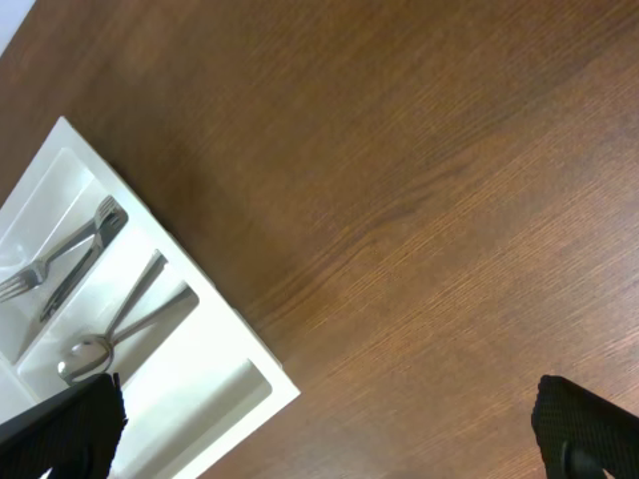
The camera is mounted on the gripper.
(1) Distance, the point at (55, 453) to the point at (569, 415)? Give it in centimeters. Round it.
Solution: About 9 cm
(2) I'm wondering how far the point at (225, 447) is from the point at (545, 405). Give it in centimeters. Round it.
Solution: About 37 cm
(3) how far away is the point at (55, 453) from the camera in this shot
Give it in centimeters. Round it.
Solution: About 7 cm
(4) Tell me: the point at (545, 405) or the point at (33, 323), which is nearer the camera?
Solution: The point at (545, 405)
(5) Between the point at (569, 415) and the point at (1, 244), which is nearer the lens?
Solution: The point at (569, 415)
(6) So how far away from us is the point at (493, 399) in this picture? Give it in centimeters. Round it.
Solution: About 37 cm
